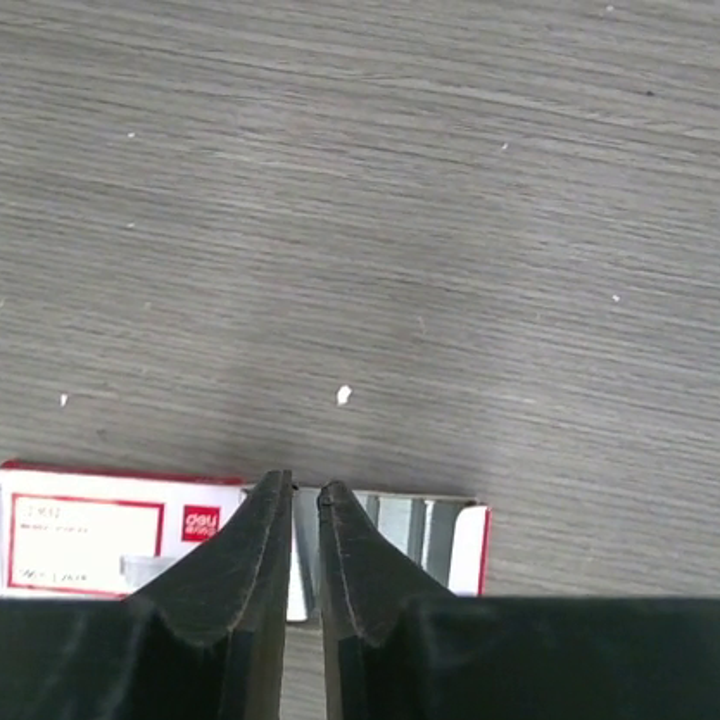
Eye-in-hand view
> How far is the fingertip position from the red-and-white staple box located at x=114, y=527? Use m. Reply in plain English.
The red-and-white staple box located at x=114, y=527 is 0.06 metres away.
